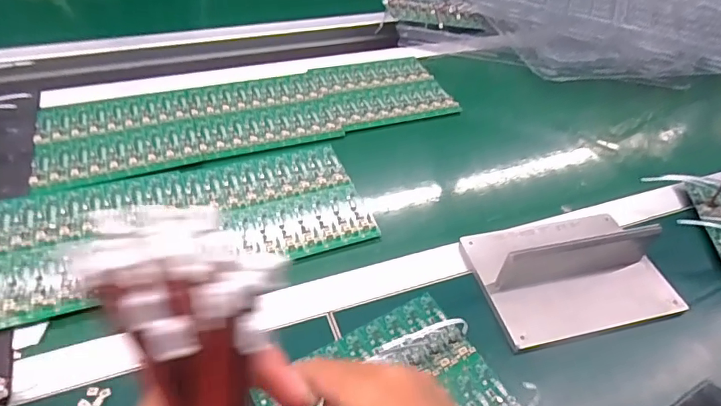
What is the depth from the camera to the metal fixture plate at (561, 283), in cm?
51.0
